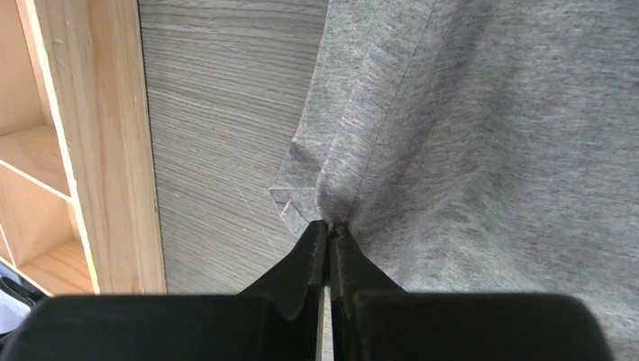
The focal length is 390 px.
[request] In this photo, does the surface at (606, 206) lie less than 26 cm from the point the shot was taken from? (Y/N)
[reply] Y
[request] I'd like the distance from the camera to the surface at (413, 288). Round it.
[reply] Around 18 cm
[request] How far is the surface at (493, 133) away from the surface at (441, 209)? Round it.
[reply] Around 4 cm
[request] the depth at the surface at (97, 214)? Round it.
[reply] Around 23 cm
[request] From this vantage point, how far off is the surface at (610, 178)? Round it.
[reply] Around 12 cm
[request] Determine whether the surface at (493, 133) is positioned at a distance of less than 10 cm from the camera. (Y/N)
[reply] N
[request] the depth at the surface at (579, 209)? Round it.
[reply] Around 13 cm
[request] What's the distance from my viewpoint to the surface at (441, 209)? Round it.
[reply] Around 16 cm
